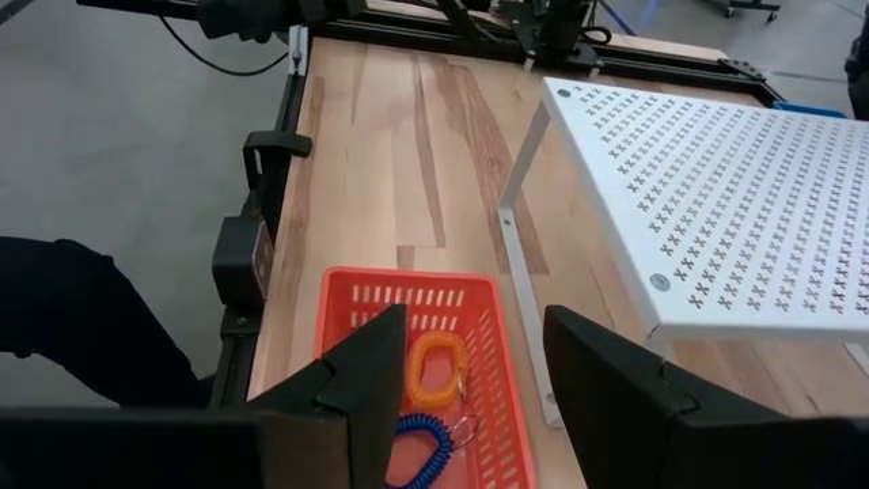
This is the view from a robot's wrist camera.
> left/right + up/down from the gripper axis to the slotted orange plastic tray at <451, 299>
0.001 meters right, 0.083 meters down
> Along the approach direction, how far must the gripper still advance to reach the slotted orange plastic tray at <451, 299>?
0.171 meters
